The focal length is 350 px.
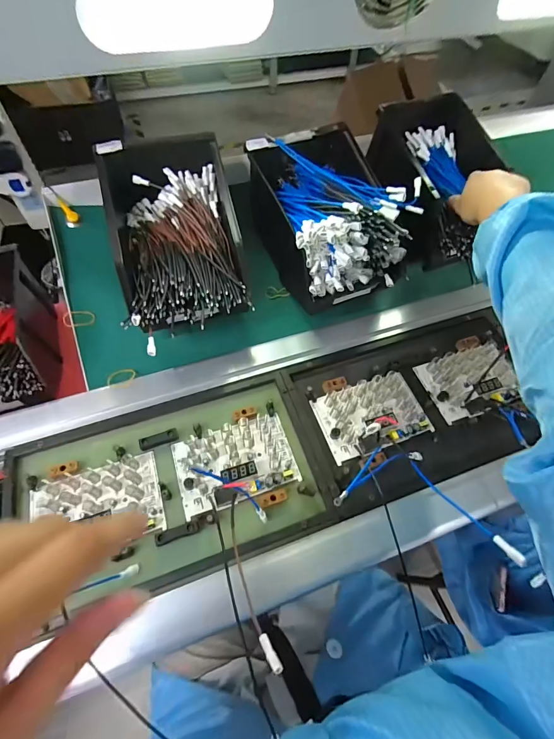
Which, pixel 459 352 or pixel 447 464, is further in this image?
pixel 459 352

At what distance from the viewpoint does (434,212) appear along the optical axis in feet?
1.671

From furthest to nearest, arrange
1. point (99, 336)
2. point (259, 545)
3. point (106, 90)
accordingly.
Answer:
point (106, 90)
point (99, 336)
point (259, 545)

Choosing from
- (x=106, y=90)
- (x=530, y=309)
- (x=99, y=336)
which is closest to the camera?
(x=530, y=309)

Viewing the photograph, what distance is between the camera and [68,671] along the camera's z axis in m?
0.127

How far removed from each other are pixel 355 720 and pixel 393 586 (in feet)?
1.012

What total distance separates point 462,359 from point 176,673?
1.902 ft

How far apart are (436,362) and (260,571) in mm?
349

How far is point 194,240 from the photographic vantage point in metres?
0.469

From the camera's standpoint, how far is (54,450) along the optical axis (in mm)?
417

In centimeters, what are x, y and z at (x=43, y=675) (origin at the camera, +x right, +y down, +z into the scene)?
(-8.0, 10.5, 12.1)

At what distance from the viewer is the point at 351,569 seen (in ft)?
1.227

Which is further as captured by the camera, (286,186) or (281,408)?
(286,186)

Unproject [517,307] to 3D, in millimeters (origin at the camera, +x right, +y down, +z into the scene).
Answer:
(207, -53, 302)

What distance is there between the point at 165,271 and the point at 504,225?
0.365m

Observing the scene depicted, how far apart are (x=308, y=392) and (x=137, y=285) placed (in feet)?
0.842

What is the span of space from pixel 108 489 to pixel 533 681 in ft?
1.274

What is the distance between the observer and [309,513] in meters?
0.396

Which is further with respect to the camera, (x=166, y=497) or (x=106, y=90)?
(x=106, y=90)

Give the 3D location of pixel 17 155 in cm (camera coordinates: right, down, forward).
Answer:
(-43.6, -36.0, 59.2)

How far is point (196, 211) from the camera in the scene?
1.645ft

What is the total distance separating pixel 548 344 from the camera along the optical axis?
0.844 ft

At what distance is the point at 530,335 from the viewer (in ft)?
0.916
